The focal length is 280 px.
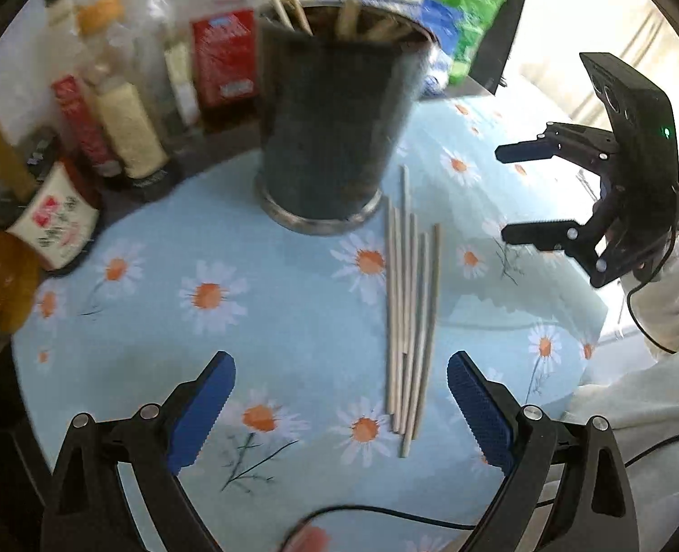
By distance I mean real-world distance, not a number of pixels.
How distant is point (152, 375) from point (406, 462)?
7.79 inches

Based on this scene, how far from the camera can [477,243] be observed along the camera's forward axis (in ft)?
0.83

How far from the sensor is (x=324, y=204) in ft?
0.65

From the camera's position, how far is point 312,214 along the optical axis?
21.0 cm

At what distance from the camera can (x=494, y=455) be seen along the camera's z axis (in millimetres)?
62

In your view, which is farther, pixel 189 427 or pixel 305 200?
pixel 305 200

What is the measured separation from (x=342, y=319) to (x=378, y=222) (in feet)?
0.31

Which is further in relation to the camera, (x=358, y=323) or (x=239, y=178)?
(x=239, y=178)

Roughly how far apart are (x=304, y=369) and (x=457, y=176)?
10.35 inches

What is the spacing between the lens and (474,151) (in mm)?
319

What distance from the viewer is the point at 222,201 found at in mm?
227

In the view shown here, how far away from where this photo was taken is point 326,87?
10.9 centimetres

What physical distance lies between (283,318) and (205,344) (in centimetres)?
6.1

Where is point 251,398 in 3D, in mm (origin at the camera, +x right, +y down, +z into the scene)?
(-60, 83, 172)

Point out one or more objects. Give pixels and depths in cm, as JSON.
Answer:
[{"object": "pale blue cloth", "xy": [258, 327], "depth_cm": 19.2}, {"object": "dark grey holder", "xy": [332, 133], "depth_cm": 13.6}]

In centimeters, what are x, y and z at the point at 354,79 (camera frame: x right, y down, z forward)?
(0.7, -9.0, 10.4)

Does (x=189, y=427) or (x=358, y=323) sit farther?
(x=358, y=323)

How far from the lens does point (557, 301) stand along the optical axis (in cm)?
24.8
